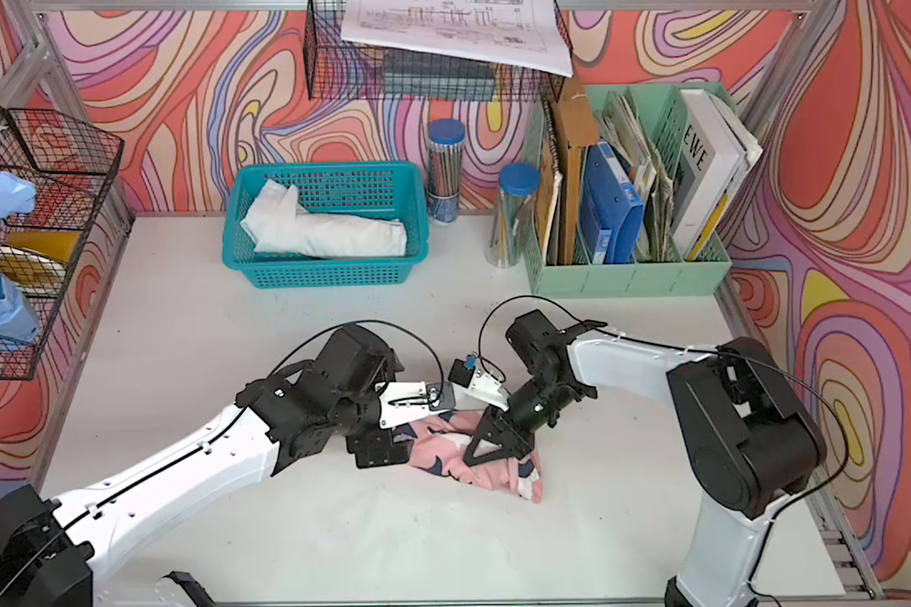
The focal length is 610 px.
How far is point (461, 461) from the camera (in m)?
0.858
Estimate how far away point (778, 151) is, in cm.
104.3
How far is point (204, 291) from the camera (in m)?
1.111
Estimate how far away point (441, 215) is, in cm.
118.9
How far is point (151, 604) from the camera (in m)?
0.574
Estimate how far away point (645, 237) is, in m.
1.076
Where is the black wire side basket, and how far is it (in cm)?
(6, 212), 58.5 cm
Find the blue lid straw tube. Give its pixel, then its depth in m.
(512, 206), 1.045 m
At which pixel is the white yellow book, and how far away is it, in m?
(720, 156), 0.939 m
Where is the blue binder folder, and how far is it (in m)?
(612, 207), 0.969 m
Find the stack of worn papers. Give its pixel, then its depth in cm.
(633, 142), 97.0 cm
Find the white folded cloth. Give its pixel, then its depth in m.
(277, 221), 1.119 m
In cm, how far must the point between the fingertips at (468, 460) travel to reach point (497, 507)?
7.2
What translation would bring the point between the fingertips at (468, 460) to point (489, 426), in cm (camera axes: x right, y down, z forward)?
2.4, -5.9, -4.2
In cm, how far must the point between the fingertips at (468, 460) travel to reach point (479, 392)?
11.1
